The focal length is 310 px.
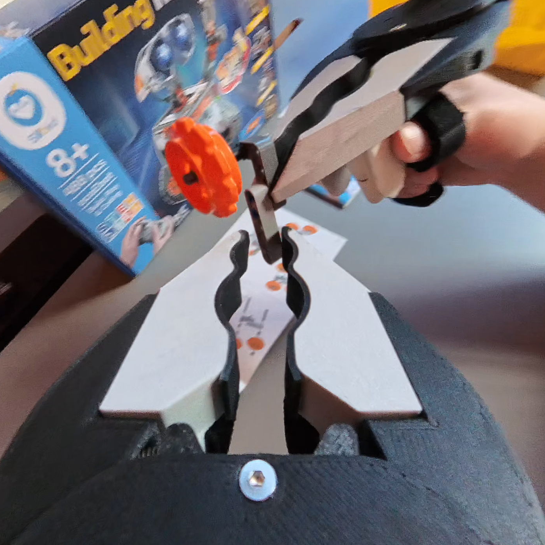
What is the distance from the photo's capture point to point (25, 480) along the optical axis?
0.179ft

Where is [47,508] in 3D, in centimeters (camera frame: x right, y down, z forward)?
(-3.6, 3.8, 5.1)

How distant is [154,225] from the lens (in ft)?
1.129

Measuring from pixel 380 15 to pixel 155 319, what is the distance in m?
0.217

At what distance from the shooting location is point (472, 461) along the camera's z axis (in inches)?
2.27

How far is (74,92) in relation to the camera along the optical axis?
0.707 feet

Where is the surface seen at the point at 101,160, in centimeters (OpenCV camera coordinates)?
(-14.3, -9.4, 25.6)

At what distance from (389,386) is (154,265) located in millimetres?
339

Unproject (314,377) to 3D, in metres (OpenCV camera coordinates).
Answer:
(0.009, 0.023, 0.071)

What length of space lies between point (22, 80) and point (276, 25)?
1.754ft

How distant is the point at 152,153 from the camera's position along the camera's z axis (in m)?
0.297

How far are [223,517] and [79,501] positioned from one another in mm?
22

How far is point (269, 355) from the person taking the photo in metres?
0.304

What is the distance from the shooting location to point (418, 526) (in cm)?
4.7

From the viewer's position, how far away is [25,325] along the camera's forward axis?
0.349m

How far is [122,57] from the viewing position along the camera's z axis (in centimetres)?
23.2

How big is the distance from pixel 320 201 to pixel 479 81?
0.686 feet
